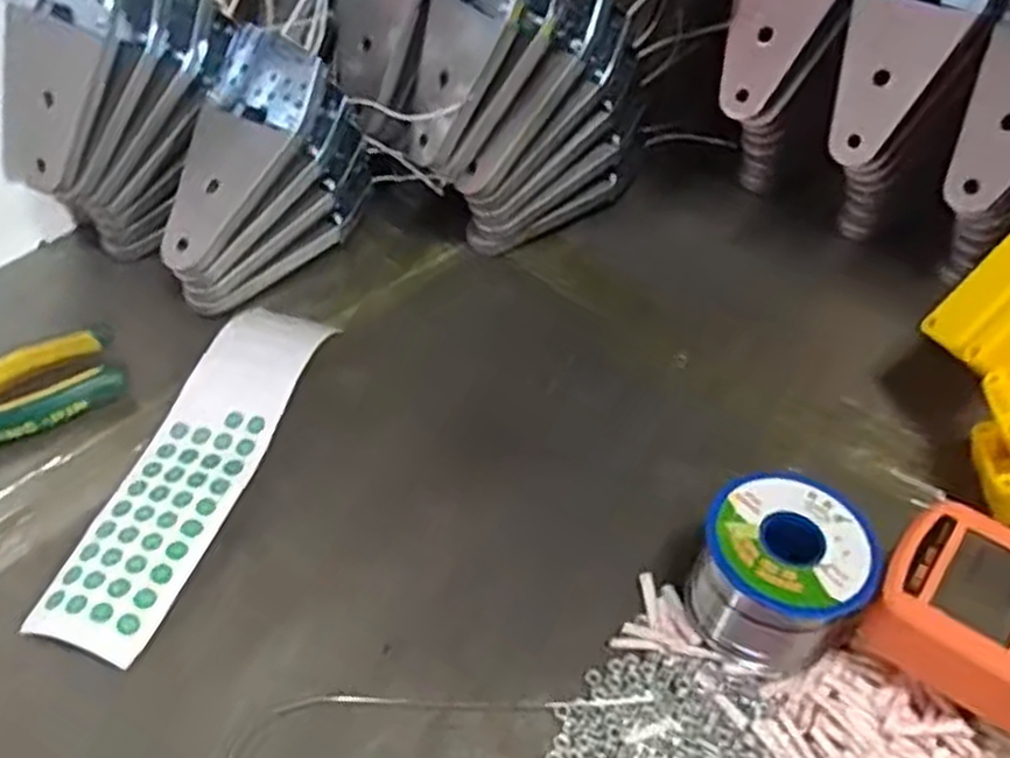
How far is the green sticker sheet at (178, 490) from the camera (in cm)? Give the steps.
Endpoints: (299, 316), (76, 647)
Real size ≈ 19.8 cm
Size in pixels = √((299 - 76)² + (647 - 316)²) = 399 px
Focal length ≈ 880 px
Depth = focal length · real size / size in pixels = 880 · 19.8 / 399 = 43.7 cm
